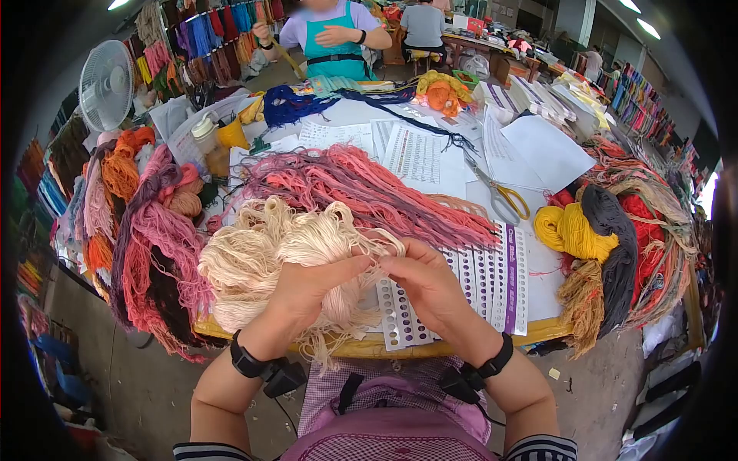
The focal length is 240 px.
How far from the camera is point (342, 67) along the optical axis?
36.96 inches

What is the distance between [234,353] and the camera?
0.224 meters

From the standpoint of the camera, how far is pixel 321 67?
939 millimetres

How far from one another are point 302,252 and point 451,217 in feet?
1.050

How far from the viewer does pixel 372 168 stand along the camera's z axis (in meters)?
0.526

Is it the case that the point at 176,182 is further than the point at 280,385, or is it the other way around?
the point at 176,182

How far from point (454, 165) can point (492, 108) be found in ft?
1.107

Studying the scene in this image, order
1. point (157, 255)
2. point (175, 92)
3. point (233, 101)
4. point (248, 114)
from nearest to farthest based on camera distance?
point (157, 255)
point (233, 101)
point (248, 114)
point (175, 92)

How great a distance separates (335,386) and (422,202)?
43.6cm

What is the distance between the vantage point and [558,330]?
1.065 feet

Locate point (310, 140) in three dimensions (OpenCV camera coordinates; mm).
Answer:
(-162, -249, 608)

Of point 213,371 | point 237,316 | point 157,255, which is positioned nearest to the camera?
point 213,371

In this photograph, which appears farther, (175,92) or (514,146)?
(175,92)

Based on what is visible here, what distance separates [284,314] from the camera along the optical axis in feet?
0.716

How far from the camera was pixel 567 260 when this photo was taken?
1.312 feet

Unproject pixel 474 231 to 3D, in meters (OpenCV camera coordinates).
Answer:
(0.206, 0.002, 0.434)

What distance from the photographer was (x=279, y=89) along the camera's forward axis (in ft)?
2.399

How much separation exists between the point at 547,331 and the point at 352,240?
410 millimetres

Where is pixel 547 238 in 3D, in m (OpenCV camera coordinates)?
(0.398, 0.018, 0.422)

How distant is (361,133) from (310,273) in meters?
0.515

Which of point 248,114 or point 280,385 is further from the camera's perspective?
point 248,114

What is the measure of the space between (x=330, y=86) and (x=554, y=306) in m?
0.985

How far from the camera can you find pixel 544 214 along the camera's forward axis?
419 mm
